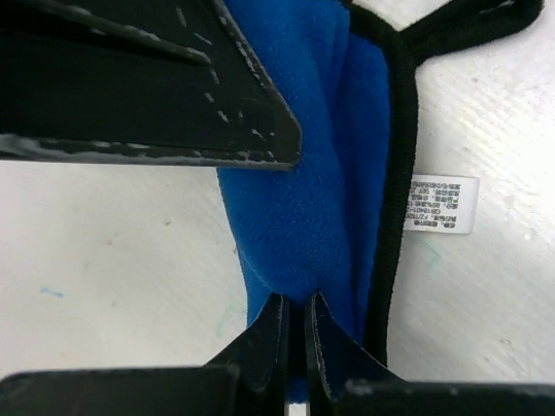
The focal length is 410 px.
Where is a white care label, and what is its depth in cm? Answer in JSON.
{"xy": [441, 204], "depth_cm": 15.0}
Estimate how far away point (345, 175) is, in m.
0.150
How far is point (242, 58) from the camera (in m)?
0.098
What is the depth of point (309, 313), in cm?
11.7
